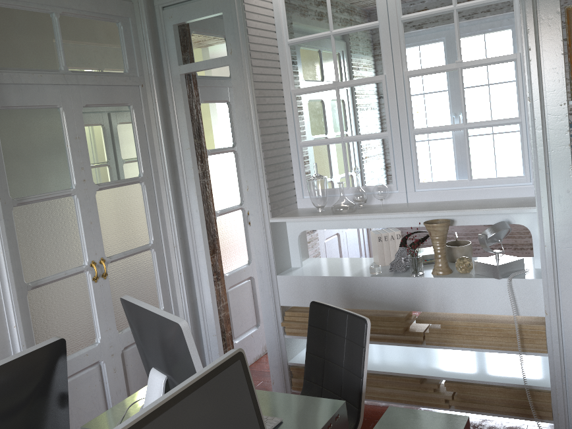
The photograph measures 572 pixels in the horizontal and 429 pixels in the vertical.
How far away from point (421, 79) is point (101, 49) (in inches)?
71.5

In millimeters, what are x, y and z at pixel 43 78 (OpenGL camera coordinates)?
(-1216, 686, -2941)

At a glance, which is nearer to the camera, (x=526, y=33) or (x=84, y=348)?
(x=526, y=33)

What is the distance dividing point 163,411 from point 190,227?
267 centimetres

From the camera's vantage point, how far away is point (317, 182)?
3408mm

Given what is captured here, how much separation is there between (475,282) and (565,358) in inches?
21.3

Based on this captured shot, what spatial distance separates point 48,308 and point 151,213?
86 cm

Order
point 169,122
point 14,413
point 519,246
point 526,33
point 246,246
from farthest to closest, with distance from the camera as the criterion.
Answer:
point 519,246, point 246,246, point 169,122, point 526,33, point 14,413

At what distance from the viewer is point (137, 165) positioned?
139 inches

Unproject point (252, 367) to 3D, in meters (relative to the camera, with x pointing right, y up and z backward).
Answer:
(-0.25, -1.14, -4.40)

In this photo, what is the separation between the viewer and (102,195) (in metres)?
3.28

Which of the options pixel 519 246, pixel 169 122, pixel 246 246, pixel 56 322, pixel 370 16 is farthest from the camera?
pixel 519 246

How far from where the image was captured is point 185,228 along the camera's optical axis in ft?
12.4

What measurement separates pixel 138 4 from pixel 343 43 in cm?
126

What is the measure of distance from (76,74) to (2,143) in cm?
59

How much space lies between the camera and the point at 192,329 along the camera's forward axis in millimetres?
3778

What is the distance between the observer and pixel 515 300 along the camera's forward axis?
2.86 m

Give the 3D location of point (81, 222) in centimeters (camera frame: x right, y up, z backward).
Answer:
(-109, -4, -314)

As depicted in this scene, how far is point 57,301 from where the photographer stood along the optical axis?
301 cm

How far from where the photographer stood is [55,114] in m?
3.02

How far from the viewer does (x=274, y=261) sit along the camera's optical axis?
138 inches

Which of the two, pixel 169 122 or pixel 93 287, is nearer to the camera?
pixel 93 287

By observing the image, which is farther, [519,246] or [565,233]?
[519,246]
